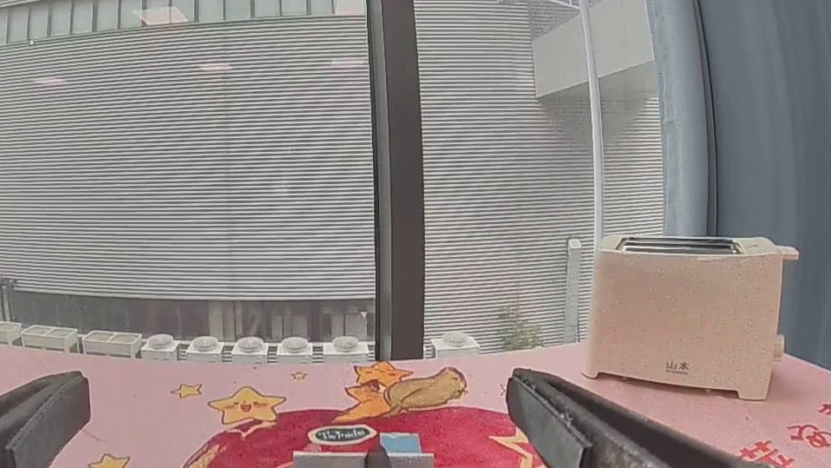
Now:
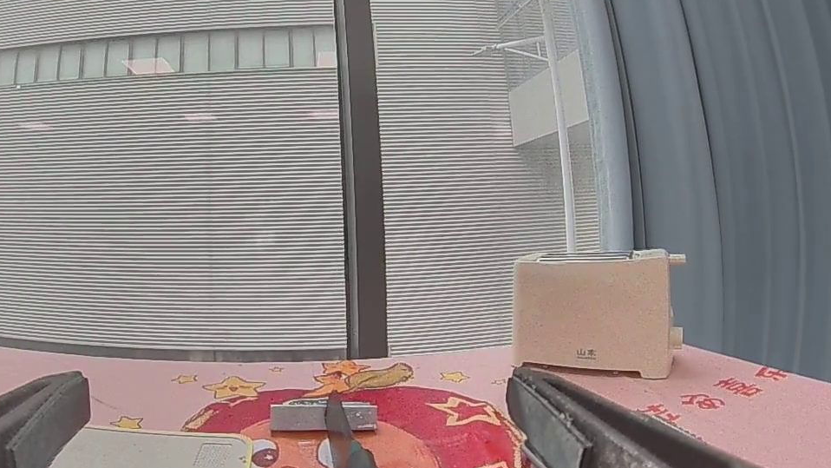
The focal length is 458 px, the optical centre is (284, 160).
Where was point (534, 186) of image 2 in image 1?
[592, 149]
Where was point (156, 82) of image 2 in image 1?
[170, 32]
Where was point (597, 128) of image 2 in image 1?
[666, 84]
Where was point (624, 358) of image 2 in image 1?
[720, 373]
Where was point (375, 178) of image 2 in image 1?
[413, 129]
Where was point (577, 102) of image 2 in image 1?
[640, 54]
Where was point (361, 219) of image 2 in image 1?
[397, 172]
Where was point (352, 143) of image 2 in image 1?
[386, 92]
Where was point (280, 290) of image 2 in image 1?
[303, 265]
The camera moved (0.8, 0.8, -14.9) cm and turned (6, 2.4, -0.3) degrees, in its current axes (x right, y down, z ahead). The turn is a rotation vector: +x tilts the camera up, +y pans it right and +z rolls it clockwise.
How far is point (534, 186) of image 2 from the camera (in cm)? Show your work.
Same point in image 1: (592, 149)
Lens distortion: too large to triangulate
Estimated depth ≈ 106.3 cm
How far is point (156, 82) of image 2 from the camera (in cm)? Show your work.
Same point in image 1: (170, 32)
Lens distortion: small
Without the rotation = (170, 32) rotated by (-6, -2.4, 0.3) degrees = (153, 81)
Parallax in x = 153 − 156 = -3 px, too small to triangulate
Estimated depth ≈ 114.6 cm
